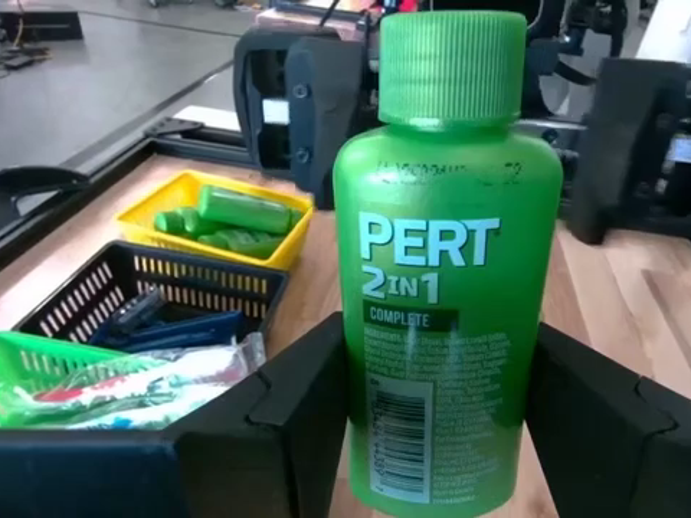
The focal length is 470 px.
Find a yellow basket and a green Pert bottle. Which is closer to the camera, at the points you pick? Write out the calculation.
Yellow basket: pixel (177, 194), depth: about 46.4 cm
Green Pert bottle: pixel (446, 182), depth: about 7.0 cm
Depths: 7.0 < 46.4
Closer to the camera: green Pert bottle
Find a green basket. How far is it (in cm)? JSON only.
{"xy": [15, 359], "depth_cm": 29.6}
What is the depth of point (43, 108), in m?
2.873
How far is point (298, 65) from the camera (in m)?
0.170
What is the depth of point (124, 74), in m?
3.527
